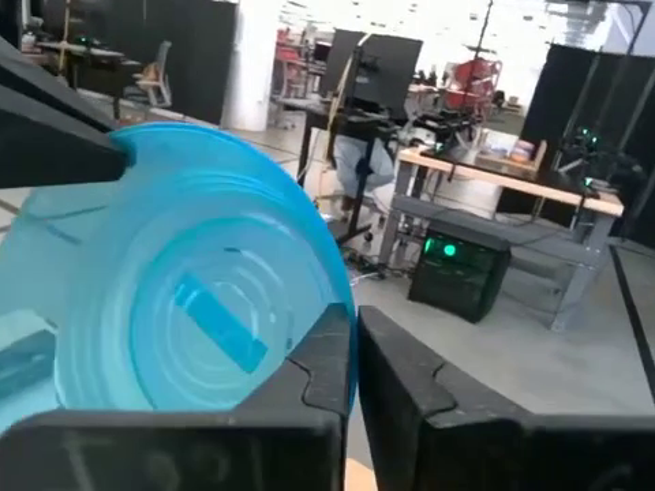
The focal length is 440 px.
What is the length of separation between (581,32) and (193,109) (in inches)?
145.21

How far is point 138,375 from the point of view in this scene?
156 mm

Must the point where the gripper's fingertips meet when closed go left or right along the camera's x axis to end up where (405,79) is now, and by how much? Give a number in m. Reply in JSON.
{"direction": "right", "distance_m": 0.428}

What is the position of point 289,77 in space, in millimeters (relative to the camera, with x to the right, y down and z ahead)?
(-418, -1862, 4846)

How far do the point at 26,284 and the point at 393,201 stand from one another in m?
2.64

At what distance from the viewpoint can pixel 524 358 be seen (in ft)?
7.50

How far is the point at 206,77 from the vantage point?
180.15 inches

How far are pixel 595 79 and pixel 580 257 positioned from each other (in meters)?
1.84

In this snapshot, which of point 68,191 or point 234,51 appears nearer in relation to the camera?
point 68,191

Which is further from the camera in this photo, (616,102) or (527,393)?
(616,102)

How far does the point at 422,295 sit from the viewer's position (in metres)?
2.59

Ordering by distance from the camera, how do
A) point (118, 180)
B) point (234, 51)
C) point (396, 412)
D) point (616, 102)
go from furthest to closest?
1. point (234, 51)
2. point (616, 102)
3. point (118, 180)
4. point (396, 412)

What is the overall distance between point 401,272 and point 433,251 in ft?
1.14

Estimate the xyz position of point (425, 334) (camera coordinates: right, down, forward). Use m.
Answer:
(0.507, 0.466, 2.315)

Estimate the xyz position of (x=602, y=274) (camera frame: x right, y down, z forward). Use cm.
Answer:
(213.9, 22.9, 348.3)

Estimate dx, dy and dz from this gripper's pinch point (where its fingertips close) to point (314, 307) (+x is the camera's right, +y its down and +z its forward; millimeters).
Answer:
(-11, 1, 28)

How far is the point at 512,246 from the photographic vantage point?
241.4 cm

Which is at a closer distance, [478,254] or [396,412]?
[396,412]

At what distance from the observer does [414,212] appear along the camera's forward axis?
2649mm

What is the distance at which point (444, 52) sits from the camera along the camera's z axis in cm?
386.3

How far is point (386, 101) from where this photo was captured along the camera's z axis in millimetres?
2525

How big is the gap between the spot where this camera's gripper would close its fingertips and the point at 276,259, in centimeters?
4.3

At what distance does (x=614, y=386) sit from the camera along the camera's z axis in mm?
2197

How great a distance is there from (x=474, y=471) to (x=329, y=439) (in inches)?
0.78

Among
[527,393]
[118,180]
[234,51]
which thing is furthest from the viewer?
[234,51]

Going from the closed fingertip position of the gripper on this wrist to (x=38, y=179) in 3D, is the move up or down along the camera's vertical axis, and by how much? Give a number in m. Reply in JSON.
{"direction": "up", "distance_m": 0.039}

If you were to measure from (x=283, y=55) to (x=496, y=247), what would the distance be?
3.46 m
